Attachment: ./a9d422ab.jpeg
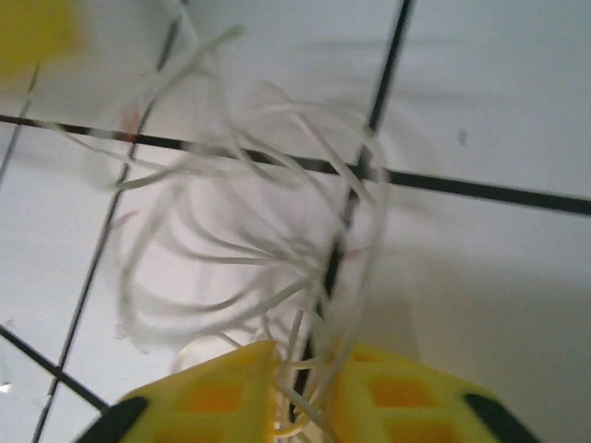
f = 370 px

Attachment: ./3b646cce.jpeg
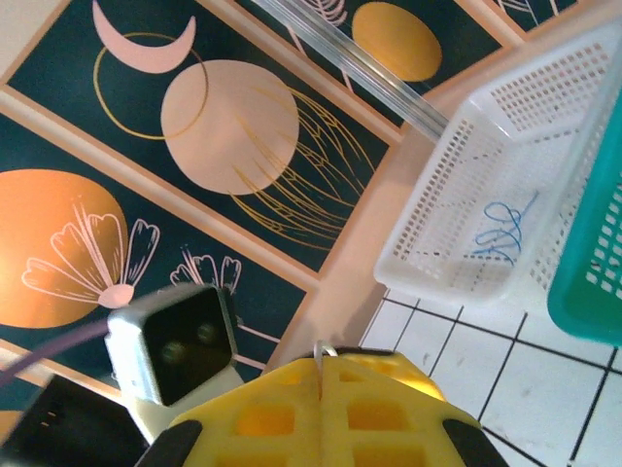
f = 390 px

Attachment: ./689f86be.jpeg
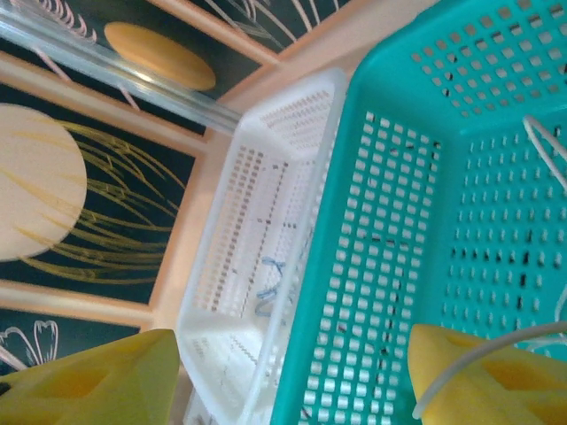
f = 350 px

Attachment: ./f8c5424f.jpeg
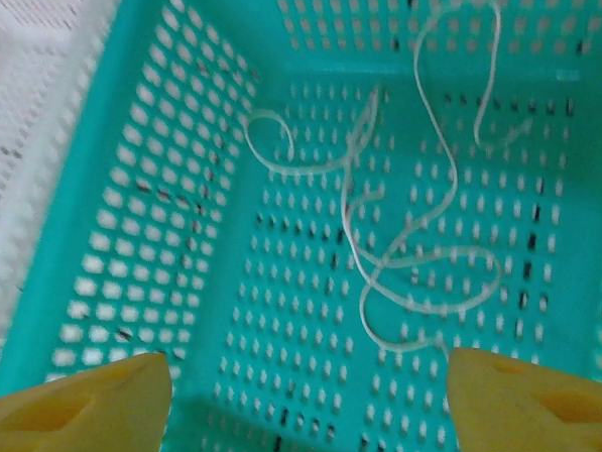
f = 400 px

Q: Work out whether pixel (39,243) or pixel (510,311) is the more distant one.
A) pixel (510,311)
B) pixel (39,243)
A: A)
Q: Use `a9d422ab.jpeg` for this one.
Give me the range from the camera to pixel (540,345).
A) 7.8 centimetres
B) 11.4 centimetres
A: A)
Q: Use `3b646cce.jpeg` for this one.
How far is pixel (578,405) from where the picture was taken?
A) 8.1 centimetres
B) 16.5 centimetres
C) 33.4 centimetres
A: C)
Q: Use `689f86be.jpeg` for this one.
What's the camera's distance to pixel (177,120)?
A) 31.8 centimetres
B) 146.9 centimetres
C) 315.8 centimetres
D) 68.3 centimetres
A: D)
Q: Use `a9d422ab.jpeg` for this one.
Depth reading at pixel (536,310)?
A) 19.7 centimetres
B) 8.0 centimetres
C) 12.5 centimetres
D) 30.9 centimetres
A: B)
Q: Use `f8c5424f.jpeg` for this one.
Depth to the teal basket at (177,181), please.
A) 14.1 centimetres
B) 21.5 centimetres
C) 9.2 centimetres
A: B)
